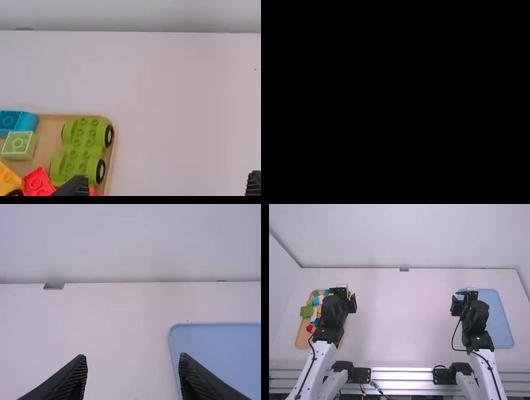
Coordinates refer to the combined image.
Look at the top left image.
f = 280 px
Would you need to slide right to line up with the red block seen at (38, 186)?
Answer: no
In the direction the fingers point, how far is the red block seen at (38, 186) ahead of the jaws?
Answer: approximately 17.2 cm
